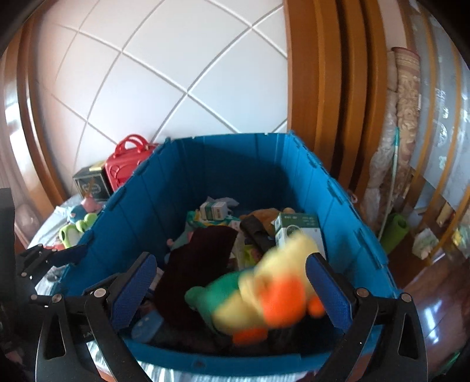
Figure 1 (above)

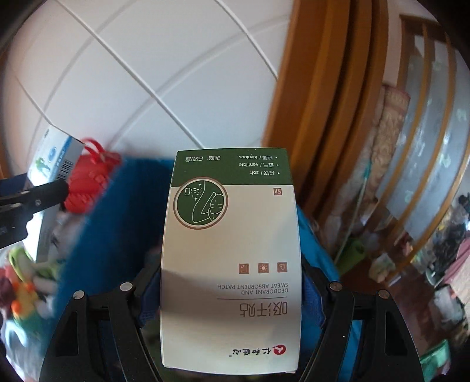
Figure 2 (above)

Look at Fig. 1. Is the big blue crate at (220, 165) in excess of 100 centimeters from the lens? No.
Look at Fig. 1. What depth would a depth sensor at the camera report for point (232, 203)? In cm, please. 63.1 centimeters.
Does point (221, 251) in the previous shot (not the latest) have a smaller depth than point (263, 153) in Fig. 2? No.
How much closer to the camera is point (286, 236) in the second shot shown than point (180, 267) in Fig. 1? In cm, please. 19.4 centimeters.
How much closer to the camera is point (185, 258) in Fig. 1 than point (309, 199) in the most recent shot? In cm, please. 50.0 centimeters.
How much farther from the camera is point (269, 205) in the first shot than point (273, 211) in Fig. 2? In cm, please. 53.8 centimeters.
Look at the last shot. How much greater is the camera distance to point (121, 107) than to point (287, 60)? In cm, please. 7.0 centimeters.
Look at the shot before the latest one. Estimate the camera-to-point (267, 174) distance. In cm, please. 58.5 centimeters.
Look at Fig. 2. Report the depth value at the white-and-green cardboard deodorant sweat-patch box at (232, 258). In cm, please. 9.6 centimeters.
